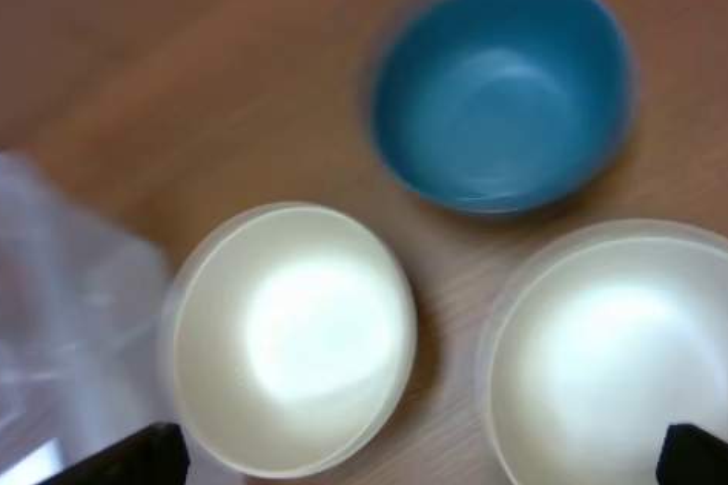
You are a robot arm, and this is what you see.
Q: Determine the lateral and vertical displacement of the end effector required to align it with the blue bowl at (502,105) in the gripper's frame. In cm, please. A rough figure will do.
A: right 6 and up 3
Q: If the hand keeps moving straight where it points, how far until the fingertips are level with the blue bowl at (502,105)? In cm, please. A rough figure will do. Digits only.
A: 32
